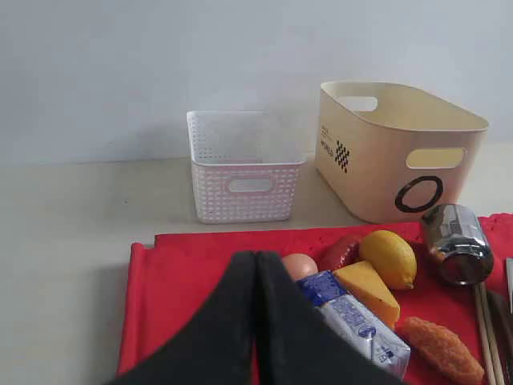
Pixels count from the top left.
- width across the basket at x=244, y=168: 133 mm
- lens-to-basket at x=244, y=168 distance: 476 mm
